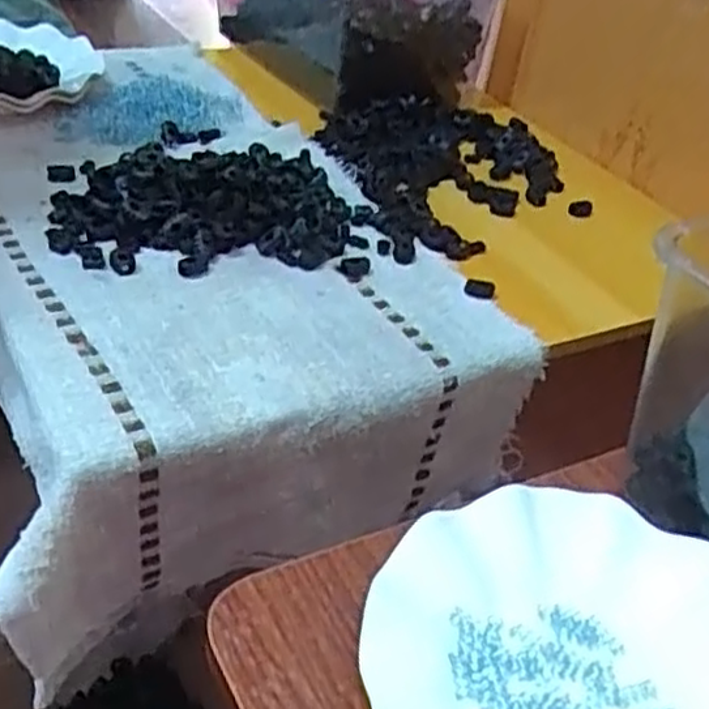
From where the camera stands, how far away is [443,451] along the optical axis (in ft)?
1.987

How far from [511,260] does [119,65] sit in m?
0.445

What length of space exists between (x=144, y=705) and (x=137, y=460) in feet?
1.414

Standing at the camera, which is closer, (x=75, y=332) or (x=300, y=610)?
(x=300, y=610)

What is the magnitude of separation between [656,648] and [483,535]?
0.274ft

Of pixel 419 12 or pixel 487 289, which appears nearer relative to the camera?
pixel 487 289

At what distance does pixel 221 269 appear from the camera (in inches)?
23.96

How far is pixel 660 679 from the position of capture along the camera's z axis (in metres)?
0.364

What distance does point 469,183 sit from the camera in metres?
0.760

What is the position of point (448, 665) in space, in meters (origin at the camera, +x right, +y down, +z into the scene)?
(0.037, 0.124, 0.352)

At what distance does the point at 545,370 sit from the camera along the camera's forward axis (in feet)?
1.960

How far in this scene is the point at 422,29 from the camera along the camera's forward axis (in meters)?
0.832

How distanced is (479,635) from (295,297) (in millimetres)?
290

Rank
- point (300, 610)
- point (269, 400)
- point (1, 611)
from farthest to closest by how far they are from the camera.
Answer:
point (269, 400)
point (1, 611)
point (300, 610)

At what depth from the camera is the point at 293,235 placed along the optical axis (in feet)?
2.086

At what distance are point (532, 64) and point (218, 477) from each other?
0.628 meters

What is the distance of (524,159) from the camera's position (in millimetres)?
803

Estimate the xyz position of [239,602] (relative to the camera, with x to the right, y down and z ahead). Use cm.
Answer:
(-5.0, 10.7, 37.6)

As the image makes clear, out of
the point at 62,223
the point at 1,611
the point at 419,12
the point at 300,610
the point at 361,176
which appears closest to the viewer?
the point at 300,610

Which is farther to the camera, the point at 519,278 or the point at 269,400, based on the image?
the point at 519,278

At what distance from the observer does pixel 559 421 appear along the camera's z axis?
0.643 meters

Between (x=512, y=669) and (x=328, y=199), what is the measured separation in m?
0.423

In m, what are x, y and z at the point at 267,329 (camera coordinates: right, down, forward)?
(-0.056, -0.016, 0.556)
